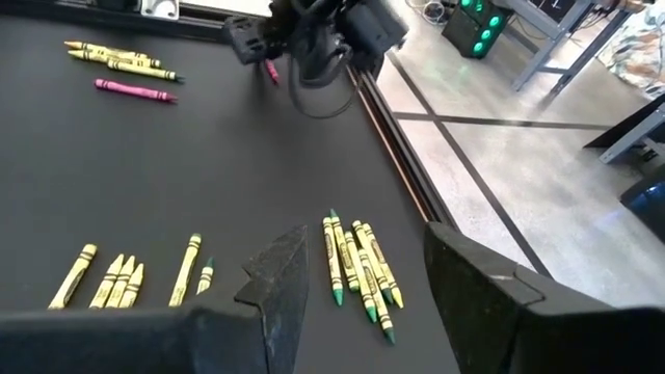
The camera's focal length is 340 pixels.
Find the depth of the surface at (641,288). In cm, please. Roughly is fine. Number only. 170
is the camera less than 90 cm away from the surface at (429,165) No
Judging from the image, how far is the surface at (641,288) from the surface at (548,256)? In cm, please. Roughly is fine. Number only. 52
